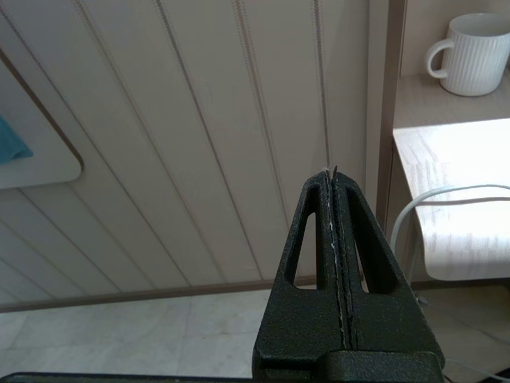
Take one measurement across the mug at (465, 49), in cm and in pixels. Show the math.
Real span ≈ 10.0 cm
Edges: (439, 41), (506, 63)
Apparent span = √((506 − 439)² + (63 − 41)²) = 71 px
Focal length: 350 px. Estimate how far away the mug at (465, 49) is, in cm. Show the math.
Depth = focal length × real span / apparent span = 350 × 10.0 / 71 = 49.3 cm
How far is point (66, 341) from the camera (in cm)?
108.9
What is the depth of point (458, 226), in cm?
37.7
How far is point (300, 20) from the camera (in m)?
0.55
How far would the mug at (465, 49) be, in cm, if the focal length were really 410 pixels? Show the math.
Depth = focal length × real span / apparent span = 410 × 10.0 / 71 = 57.7 cm
